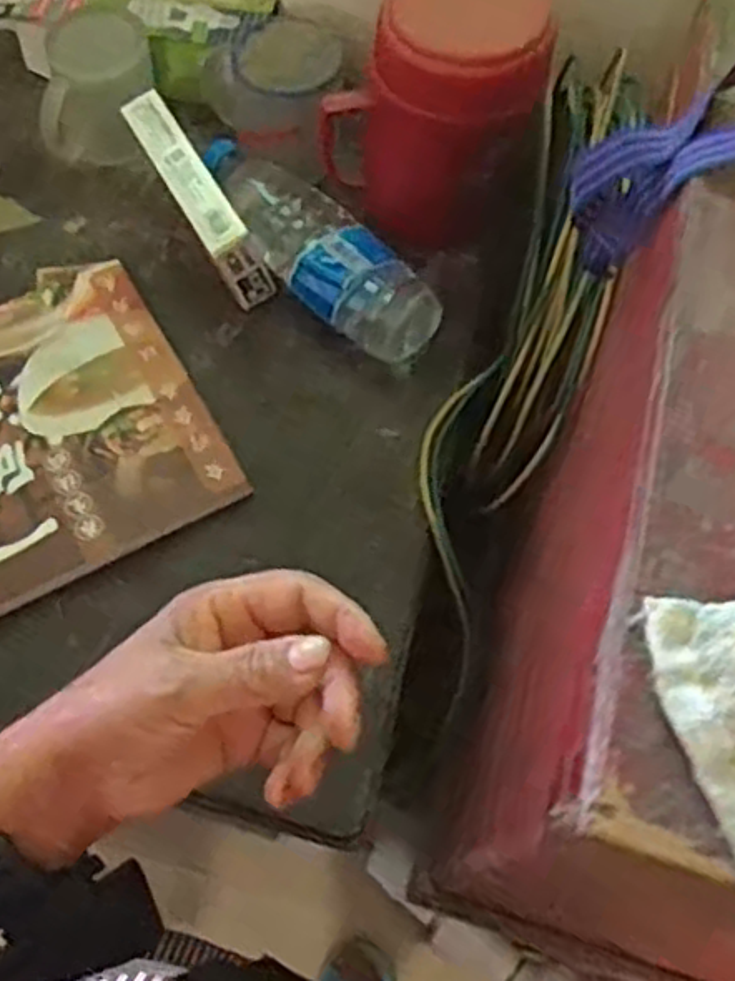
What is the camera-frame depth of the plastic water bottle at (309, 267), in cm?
69.7
